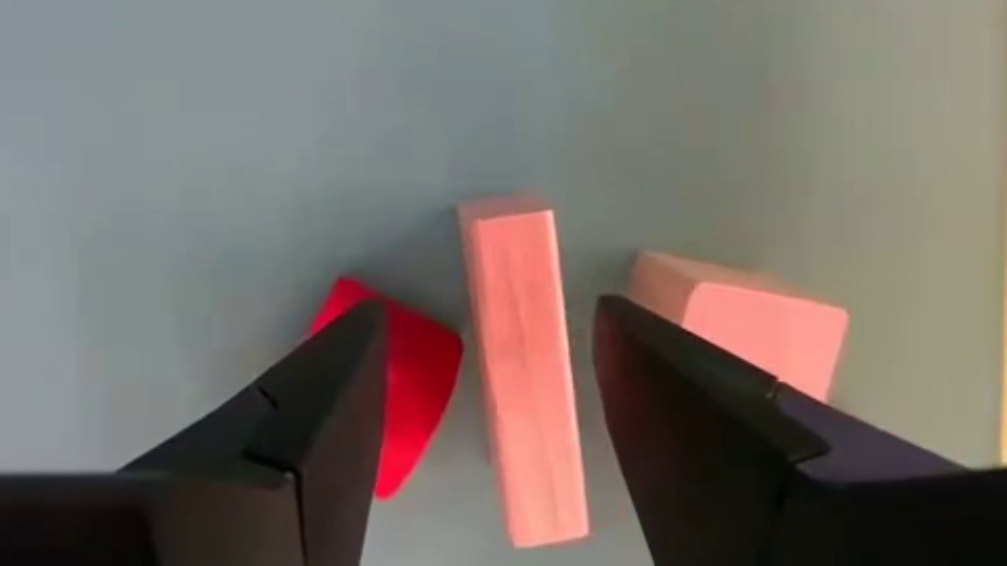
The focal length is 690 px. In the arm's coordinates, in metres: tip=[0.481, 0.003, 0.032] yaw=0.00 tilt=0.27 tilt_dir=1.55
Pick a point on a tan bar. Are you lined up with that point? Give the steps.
Tan bar: at (525, 372)
Spot straight below the gripper: (506, 331)
Offset right in the image ≈ 0.003 m
Offset up in the image ≈ -0.007 m
Image right, in the arm's axes = (cos(yaw), sin(yaw)) = (cos(0.00), sin(0.00)) = (1.000, 0.000)
Image up, in the arm's axes = (-sin(yaw), cos(yaw)) = (0.000, 1.000)
Move = offset right · image right + offset up · image up = 0.003 · (1.000, 0.000) + (-0.007) · (0.000, 1.000) = (0.003, -0.007) m
New position = tip + move = (0.481, 0.003) + (0.003, -0.007) = (0.484, -0.004) m
Distance to move = √(0.003² + (-0.007)²) = 0.008 m
Lined up (within 0.02 m)? 0.008 < 0.02, so yes
